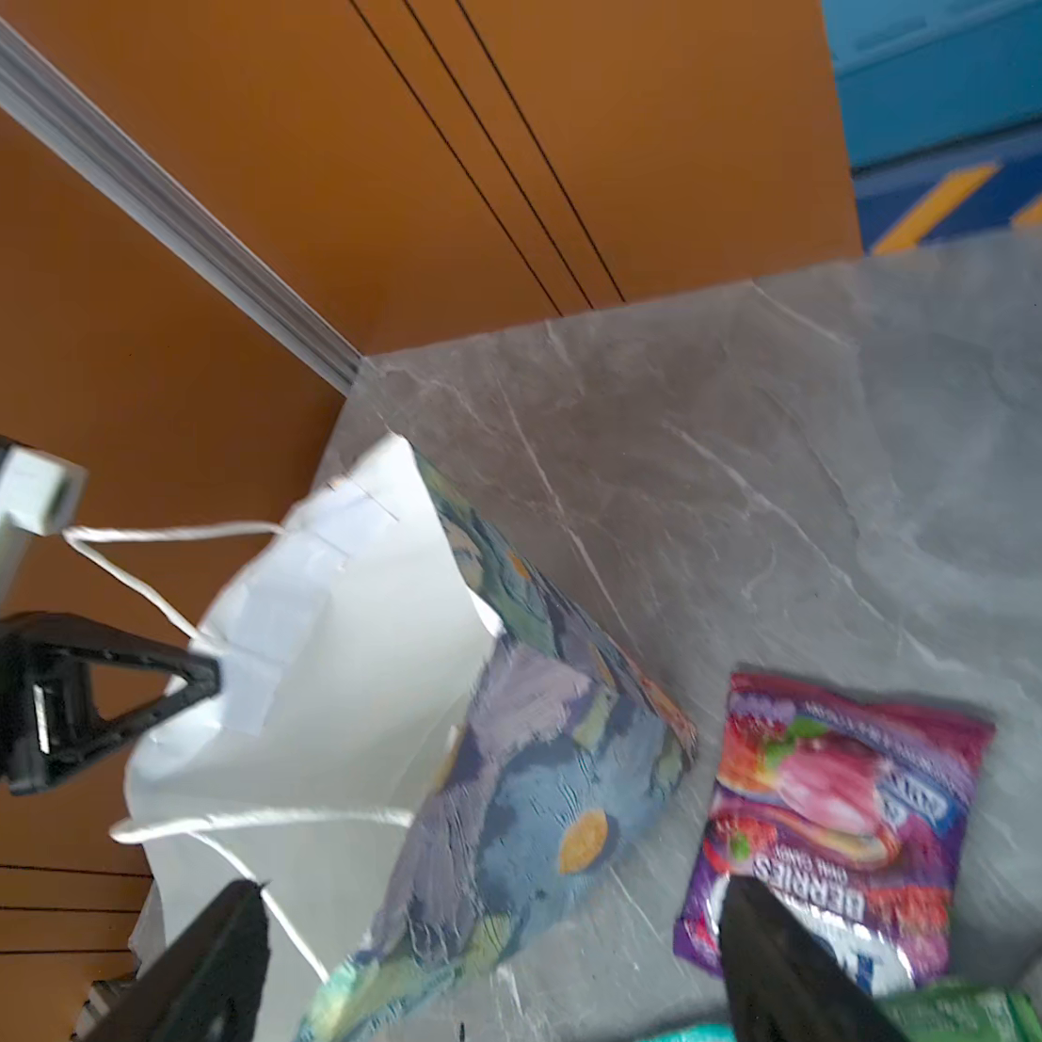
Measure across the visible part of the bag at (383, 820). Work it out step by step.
Physical size ≈ 19.7 cm
Edges: (223, 665), (516, 948)
Apparent size = √((516 − 223)² + (948 − 665)²) = 407 px
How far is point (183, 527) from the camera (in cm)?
72.1
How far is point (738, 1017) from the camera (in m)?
0.087
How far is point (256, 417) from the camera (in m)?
0.782
